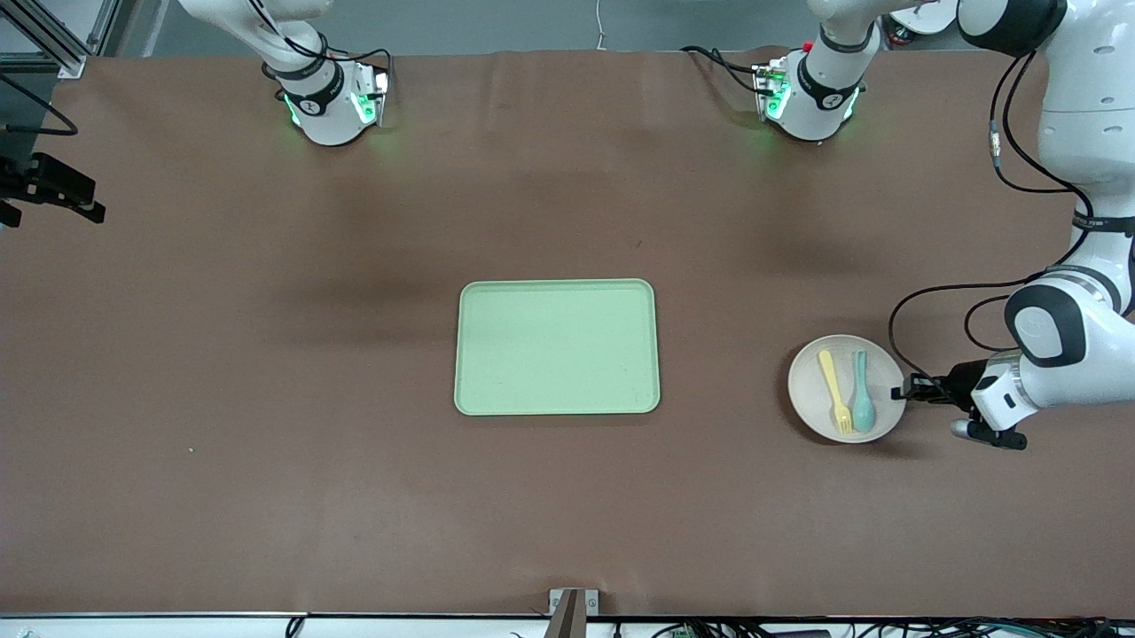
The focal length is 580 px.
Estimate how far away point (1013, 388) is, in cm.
80.4
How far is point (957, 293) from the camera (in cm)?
114.8
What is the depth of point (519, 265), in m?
1.194
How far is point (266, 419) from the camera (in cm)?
108.9
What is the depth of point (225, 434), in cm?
108.1
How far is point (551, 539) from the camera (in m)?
1.006
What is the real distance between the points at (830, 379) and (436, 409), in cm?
72.8
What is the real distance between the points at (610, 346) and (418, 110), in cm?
71.3
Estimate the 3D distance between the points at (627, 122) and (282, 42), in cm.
69.5
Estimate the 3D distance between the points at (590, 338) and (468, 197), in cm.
41.2
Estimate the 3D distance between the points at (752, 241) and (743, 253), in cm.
3.4
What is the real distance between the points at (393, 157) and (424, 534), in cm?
79.5
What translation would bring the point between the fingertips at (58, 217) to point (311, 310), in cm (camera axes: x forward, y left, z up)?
50.4, -6.6, -9.8
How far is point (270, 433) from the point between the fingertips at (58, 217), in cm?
53.1
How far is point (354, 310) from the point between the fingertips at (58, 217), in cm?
53.2
